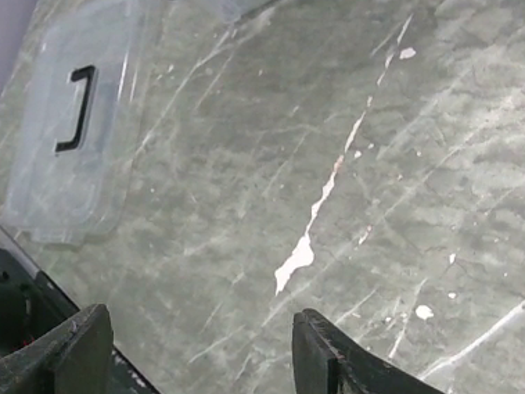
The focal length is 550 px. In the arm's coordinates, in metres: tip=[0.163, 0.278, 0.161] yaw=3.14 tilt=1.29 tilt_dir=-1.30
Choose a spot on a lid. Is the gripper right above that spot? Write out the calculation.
Lid: pixel (68, 179)
Where the gripper would land: (433, 359)
Gap right in the image ≈ -0.313 m
Gap up in the image ≈ 0.185 m
Image right, in the arm's axes = (cos(yaw), sin(yaw)) = (cos(3.14), sin(3.14)) = (-1.000, 0.002)
Image up, in the arm's axes = (-sin(yaw), cos(yaw)) = (-0.002, -1.000)
Move = gap right × image right + gap up × image up = -0.313 × (-1.000, 0.002) + 0.185 × (-0.002, -1.000) = (0.313, -0.186) m
Target = tip + move = (0.163, 0.278) + (0.313, -0.186) = (0.476, 0.092) m
Length of the move = √(0.313² + (-0.186)²) = 0.364 m
Lined up (within 0.02 m)? 0.364 ≥ 0.02, so no
